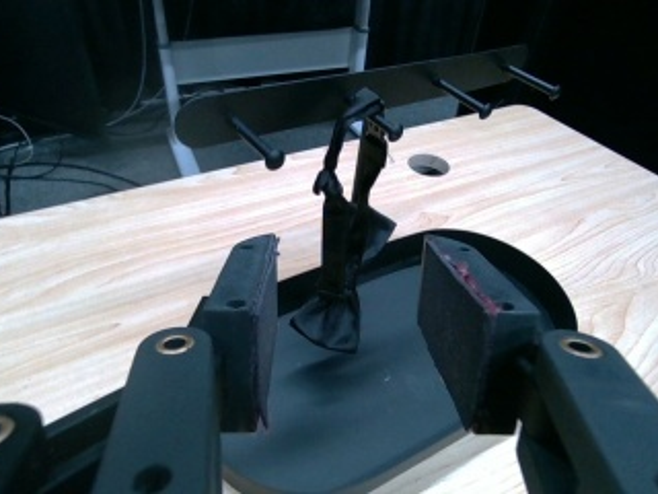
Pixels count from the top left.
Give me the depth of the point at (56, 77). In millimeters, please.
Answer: 1384 mm
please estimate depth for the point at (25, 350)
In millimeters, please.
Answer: 314 mm
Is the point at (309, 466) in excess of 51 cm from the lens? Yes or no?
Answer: no
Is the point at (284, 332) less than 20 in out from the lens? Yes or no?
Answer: yes
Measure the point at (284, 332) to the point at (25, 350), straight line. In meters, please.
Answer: 0.190 m
